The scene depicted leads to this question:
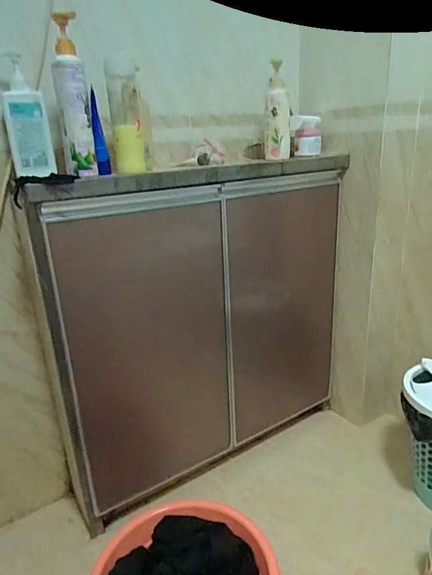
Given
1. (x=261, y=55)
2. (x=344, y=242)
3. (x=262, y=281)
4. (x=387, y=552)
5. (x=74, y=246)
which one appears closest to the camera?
(x=74, y=246)

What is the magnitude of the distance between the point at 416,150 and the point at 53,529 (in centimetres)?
125.8

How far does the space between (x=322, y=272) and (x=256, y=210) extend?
0.274m

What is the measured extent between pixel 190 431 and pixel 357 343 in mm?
533

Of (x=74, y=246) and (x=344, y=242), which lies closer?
(x=74, y=246)

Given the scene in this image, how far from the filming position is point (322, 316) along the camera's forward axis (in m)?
1.252

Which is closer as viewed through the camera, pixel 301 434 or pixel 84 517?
pixel 84 517

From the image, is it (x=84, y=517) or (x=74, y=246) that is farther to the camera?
(x=84, y=517)

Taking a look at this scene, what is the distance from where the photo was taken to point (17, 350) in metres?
0.950

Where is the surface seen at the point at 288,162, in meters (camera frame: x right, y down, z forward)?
(0.166, -0.288, 0.945)

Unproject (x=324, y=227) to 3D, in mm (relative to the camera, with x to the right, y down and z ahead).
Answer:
(303, -168, 1153)

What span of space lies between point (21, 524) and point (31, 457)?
15.0 centimetres

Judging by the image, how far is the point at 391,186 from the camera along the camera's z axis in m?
1.024

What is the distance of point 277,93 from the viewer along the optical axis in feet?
3.044

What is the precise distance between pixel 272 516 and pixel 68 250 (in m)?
0.772

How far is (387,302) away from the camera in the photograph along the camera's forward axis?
1.146 m

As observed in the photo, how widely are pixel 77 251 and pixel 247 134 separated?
1.868ft

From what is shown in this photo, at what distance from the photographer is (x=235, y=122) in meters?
1.052

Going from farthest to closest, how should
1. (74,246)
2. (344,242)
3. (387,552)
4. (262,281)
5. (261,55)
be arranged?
(262,281) > (344,242) > (261,55) > (387,552) > (74,246)

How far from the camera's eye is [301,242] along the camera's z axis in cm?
122.4

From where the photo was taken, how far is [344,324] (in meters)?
1.204

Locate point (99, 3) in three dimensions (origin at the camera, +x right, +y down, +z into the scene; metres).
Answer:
(-0.227, -0.555, 0.801)

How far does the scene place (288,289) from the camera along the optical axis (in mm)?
1299
